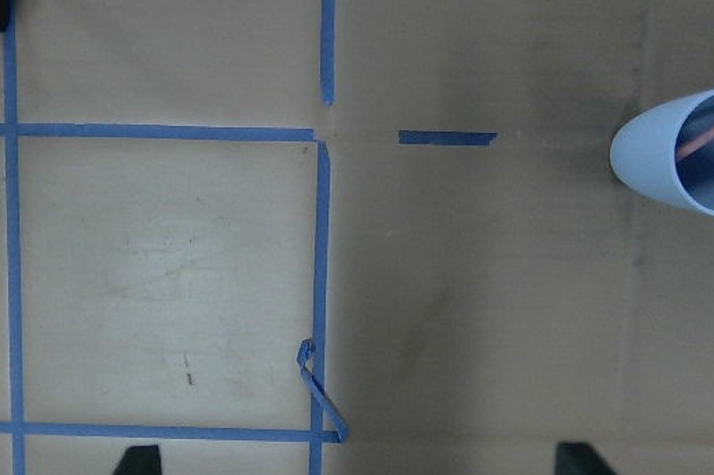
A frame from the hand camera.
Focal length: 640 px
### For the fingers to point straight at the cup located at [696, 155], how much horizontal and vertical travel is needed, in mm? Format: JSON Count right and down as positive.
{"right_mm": 269, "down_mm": -71}

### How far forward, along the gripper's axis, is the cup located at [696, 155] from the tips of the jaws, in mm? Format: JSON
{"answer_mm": 315}

